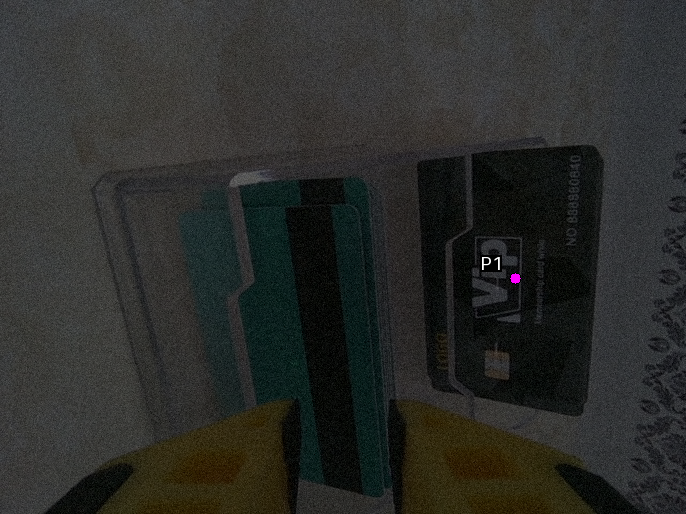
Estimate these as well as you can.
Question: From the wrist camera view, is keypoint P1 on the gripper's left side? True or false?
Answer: False.

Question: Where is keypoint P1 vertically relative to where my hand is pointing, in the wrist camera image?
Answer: Up by 0.7 centimetres.

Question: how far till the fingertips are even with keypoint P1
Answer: 5.3 centimetres.

